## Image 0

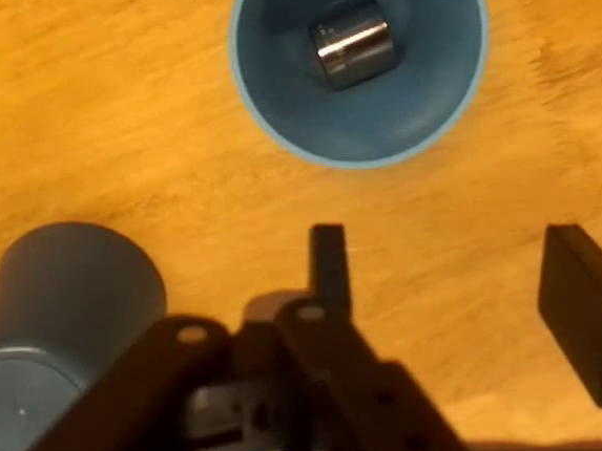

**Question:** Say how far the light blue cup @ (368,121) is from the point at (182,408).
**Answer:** 0.167 metres

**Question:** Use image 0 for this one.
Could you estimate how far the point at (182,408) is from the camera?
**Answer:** 0.106 metres

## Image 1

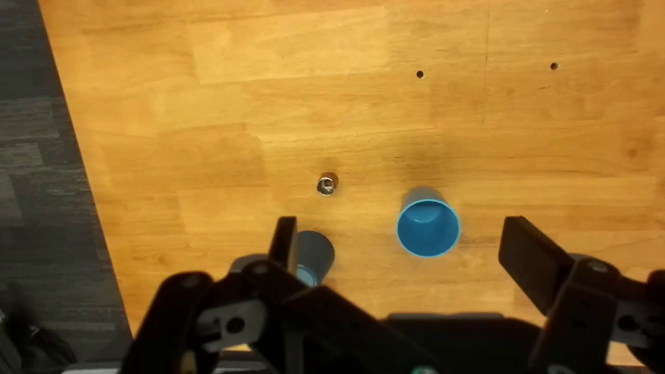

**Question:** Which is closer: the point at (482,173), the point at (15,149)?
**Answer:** The point at (482,173)

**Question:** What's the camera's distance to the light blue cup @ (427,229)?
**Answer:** 0.512 metres

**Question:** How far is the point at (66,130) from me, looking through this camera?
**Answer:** 1.555 metres

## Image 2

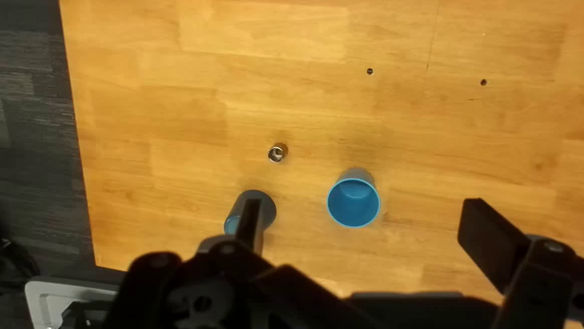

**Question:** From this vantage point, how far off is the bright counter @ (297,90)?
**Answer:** 0.582 metres

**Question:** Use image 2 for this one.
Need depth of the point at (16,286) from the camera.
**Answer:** 2.124 metres

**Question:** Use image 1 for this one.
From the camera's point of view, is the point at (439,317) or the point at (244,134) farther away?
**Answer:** The point at (244,134)

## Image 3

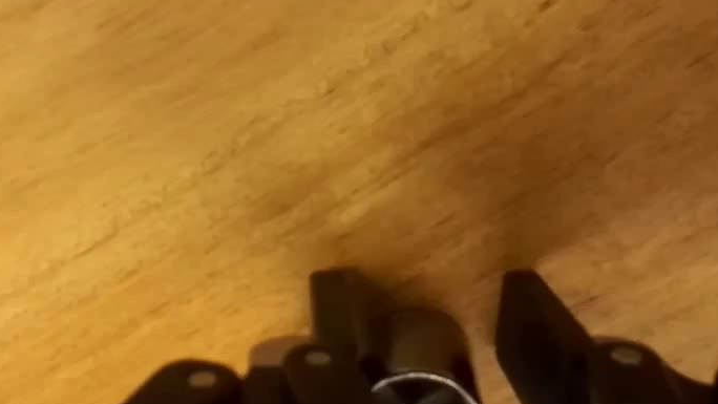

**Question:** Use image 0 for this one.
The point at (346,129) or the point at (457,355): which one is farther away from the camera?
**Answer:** The point at (457,355)

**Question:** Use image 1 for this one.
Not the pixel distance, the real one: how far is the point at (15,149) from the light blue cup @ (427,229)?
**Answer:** 1.855 metres

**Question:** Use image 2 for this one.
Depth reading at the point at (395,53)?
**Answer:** 0.531 metres

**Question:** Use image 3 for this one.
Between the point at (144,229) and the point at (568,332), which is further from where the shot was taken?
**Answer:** The point at (144,229)

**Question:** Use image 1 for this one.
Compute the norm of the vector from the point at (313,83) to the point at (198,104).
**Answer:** 0.173 metres

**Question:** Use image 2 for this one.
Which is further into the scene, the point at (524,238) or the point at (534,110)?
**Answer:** The point at (534,110)

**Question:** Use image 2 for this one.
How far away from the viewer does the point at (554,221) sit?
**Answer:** 0.548 metres

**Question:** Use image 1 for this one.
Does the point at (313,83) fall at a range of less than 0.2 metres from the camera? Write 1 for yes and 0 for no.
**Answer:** 0

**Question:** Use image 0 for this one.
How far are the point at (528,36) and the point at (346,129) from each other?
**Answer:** 0.104 metres

